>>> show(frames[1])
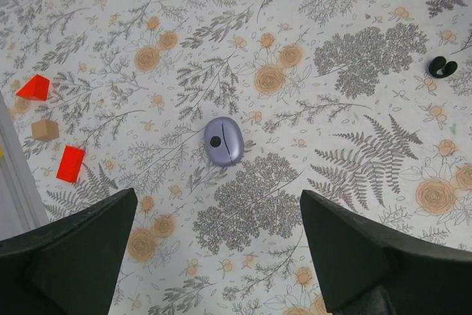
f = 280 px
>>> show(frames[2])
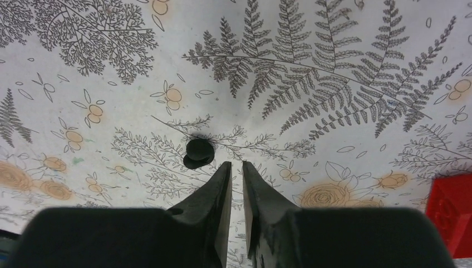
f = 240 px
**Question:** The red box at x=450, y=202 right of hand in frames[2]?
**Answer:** Yep

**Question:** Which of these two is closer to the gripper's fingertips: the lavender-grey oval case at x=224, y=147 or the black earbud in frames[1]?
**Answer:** The lavender-grey oval case

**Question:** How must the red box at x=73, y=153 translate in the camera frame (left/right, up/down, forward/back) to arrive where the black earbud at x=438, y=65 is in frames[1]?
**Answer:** 0.465 m to the right, 0.100 m up, 0.086 m back

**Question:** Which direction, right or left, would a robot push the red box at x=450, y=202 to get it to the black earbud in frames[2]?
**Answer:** Left

